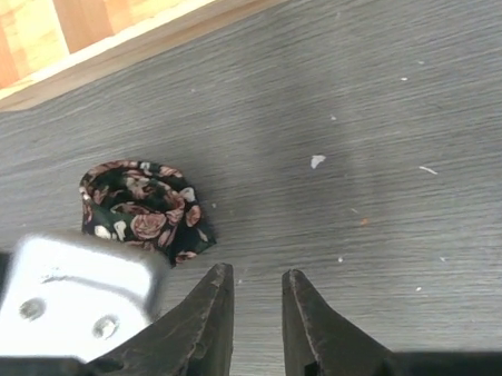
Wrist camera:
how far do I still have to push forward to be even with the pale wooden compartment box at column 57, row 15 Roughly 20.2 cm.
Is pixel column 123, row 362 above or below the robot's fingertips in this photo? Below.
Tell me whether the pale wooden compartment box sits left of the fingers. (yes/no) Yes.
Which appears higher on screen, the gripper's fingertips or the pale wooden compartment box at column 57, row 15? The pale wooden compartment box at column 57, row 15.
